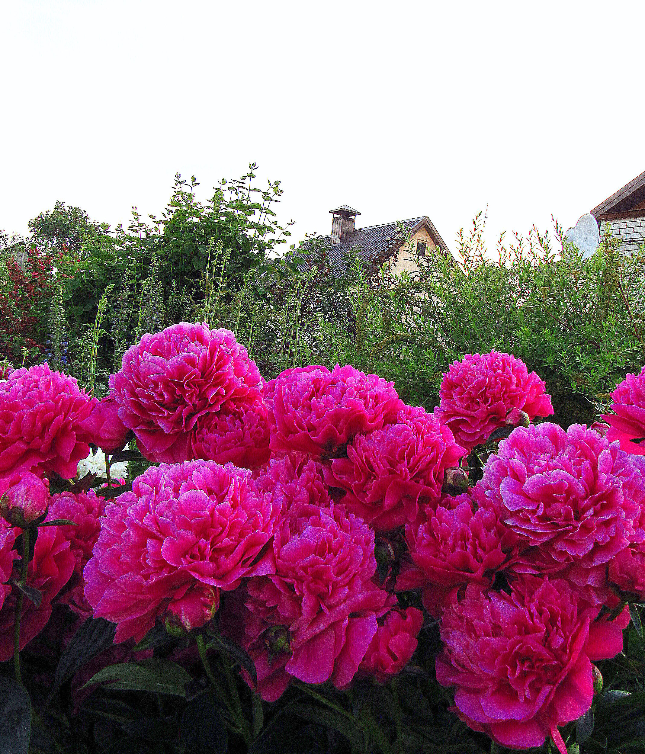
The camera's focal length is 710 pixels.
**How far away from the viewer does the red flower at pixel 315,601 sit?
1) 36.4 cm
2) 56.8 cm
3) 88.8 cm
4) 138.6 cm**
2) 56.8 cm

**the depth at the surface at 306,598?
1) 56.5 cm
2) 32.7 cm**
1) 56.5 cm

**The red flower at pixel 315,601 to the flower stem at pixel 20,605, how far?
1) 15.4 cm
2) 25.9 cm**
2) 25.9 cm

**what is distance of the flower stem at pixel 20,605 to the camera
1) 248.4 cm
2) 61.3 cm
3) 500.0 cm
4) 123.4 cm**
2) 61.3 cm

**Depth estimate for the dark green leaf at pixel 144,677, please.
1) 58.6 cm
2) 27.3 cm**
1) 58.6 cm

